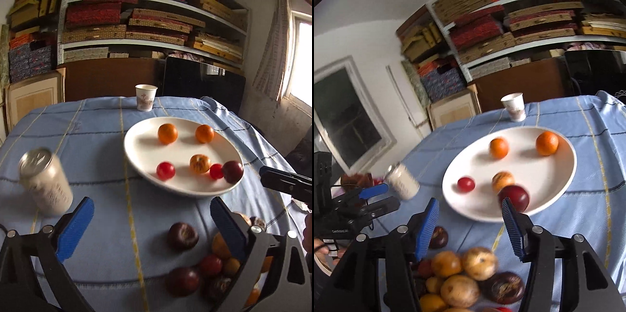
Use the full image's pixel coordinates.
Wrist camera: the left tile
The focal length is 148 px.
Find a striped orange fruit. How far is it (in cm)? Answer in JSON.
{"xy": [199, 163], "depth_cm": 25.9}
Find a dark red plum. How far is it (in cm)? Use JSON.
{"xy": [232, 172], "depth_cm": 21.9}
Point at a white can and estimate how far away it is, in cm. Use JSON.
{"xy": [45, 182], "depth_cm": 13.9}
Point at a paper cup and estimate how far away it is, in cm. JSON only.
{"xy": [146, 97], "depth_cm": 45.8}
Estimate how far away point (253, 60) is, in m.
1.074
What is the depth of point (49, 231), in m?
0.061
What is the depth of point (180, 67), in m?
1.084
